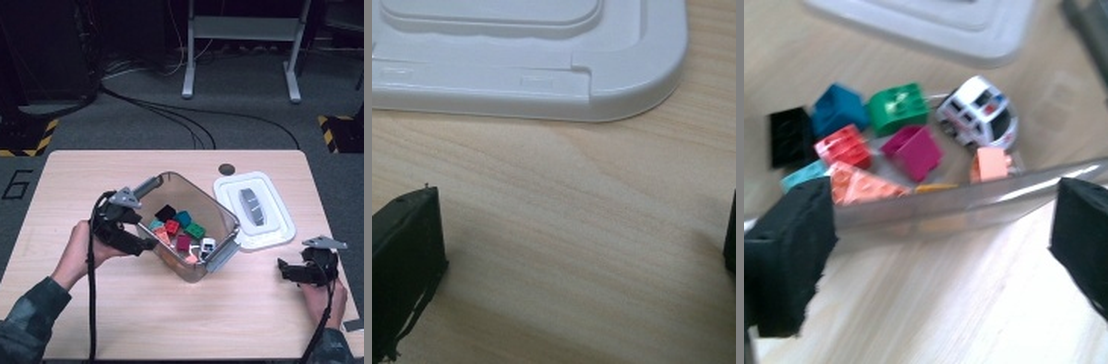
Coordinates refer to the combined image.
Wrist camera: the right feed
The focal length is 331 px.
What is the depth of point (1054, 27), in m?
0.345
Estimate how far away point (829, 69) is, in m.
0.312
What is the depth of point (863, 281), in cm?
23.9
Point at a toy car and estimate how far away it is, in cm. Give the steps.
Pixel: (978, 119)
Opposite edges: (955, 91), (1010, 147)
Size in the image = sqrt((1010 - 955)**2 + (147 - 91)**2) = 78 px
Real size ~ 6.4 cm
Distance from the camera = focal length * real size / size in the image = 331 * 6.4 / 78 = 27.2 cm
